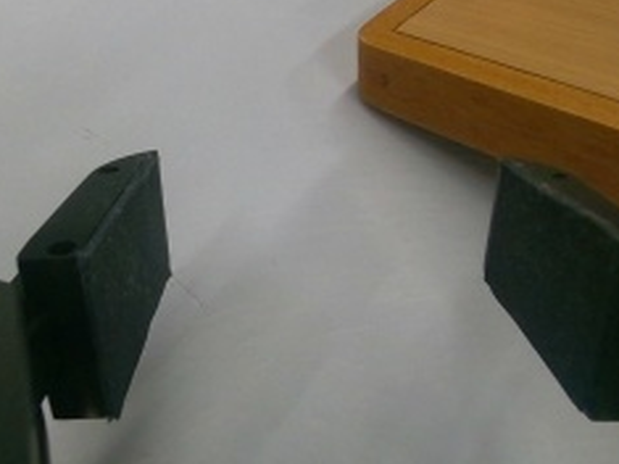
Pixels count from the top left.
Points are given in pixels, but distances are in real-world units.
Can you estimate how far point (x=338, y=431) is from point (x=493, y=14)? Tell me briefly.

Around 12.0 centimetres.

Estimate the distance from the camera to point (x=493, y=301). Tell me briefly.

That's 14.1 centimetres.

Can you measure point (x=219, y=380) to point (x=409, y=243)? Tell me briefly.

I'd say 5.7 centimetres.

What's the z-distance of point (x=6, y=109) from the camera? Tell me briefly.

Roughly 13.7 centimetres from the viewpoint.

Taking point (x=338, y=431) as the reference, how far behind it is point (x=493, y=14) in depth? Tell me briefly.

Point (x=493, y=14) is farther by 4.2 centimetres.

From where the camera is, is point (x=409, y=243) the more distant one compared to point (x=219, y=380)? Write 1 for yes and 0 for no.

1

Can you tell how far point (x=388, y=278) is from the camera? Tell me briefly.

13.8 centimetres.

